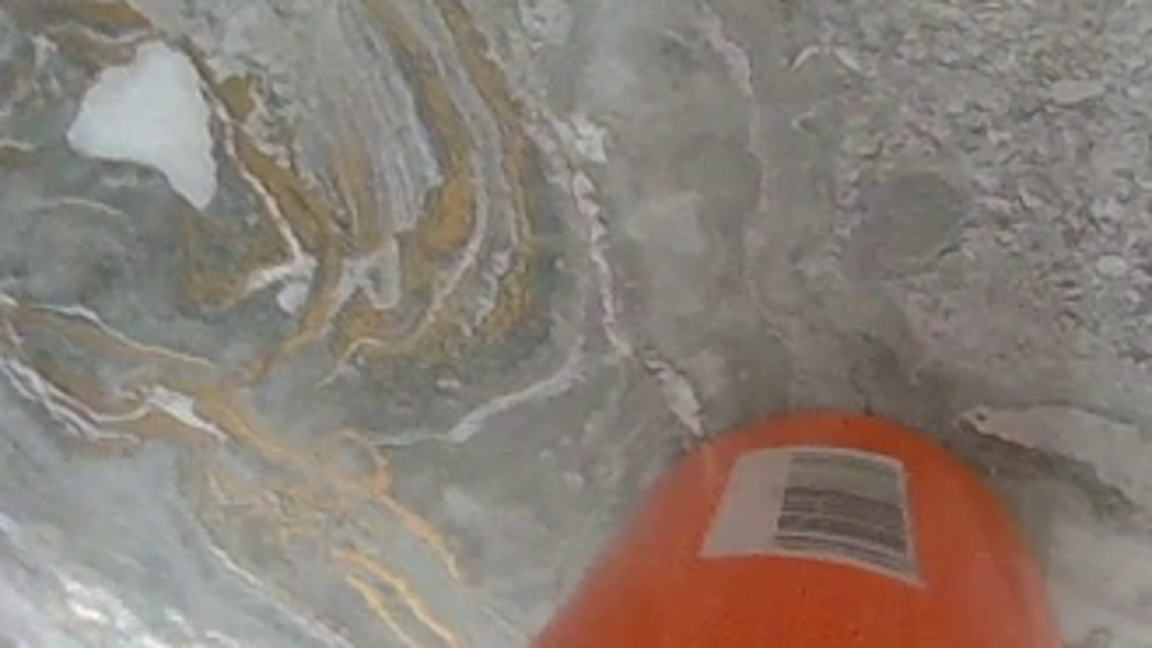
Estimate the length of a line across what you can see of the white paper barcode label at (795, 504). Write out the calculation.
Real size ≈ 1.8 cm
Endpoints: (722, 495), (910, 518)
Apparent size = sqrt((910 - 722)^2 + (518 - 495)^2) = 189 px
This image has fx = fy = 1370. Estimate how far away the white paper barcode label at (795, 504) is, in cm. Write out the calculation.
Depth = focal length * real size / apparent size = 1370 * 1.8 / 189 = 13.0 cm
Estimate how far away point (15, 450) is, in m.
0.181
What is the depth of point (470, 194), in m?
0.169
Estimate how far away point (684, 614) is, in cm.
9.5
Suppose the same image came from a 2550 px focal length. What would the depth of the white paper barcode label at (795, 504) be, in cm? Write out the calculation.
Depth = focal length * real size / apparent size = 2550 * 1.8 / 189 = 24.3 cm
